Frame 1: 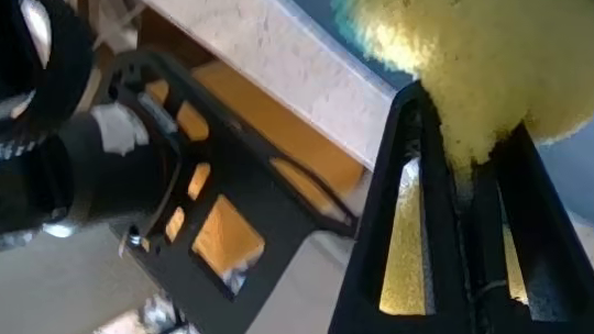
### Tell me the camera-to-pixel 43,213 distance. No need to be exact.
Approx. 47 centimeters

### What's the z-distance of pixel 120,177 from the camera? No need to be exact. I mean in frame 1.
Approx. 49 centimeters

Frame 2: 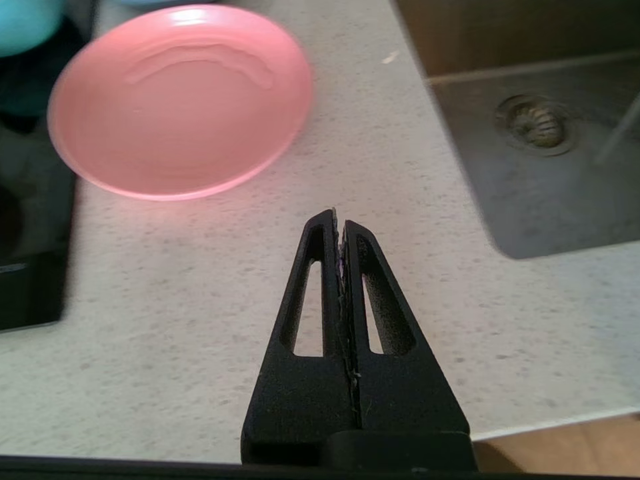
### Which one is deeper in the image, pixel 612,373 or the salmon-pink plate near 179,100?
The salmon-pink plate near 179,100

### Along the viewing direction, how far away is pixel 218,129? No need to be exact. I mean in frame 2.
Approx. 35 centimeters

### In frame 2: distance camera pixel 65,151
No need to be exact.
Approx. 30 centimeters

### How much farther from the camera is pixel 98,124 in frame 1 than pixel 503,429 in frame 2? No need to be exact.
24 centimeters

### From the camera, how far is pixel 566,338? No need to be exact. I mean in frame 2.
Approx. 28 centimeters

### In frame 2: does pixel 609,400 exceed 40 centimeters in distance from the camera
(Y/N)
N

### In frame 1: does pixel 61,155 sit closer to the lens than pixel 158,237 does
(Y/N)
Y

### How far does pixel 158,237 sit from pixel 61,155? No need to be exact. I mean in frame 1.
Approx. 11 centimeters

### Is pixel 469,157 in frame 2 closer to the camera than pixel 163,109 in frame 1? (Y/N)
N

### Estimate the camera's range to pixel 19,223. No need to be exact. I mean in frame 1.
Approx. 45 centimeters

